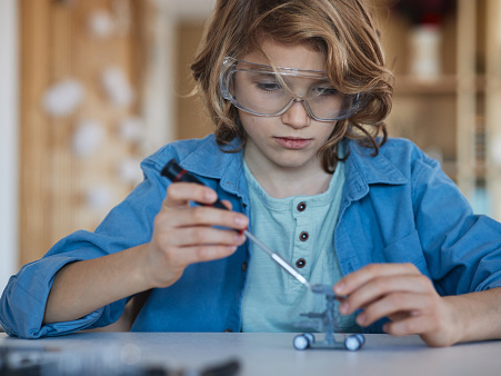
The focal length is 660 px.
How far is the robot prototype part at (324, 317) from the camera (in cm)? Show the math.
Edge pixels: (292, 340), (365, 339)
Physical size: about 10.6 cm
Size in the image = sqrt((365 - 292)^2 + (340 - 339)^2) = 73 px
Depth = focal length * physical size / size in the image = 660 * 10.6 / 73 = 95.8 cm
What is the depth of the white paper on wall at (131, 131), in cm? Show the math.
Edge pixels: (131, 117), (131, 141)
Physical size: about 18.8 cm
Size in the image = 141 - 117 = 24 px
Depth = focal length * physical size / size in the image = 660 * 18.8 / 24 = 517.0 cm
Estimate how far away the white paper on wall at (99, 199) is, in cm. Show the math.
Edge pixels: (85, 196), (113, 196)
Physical size: about 18.7 cm
Size in the image = 113 - 85 = 28 px
Depth = focal length * physical size / size in the image = 660 * 18.7 / 28 = 440.8 cm
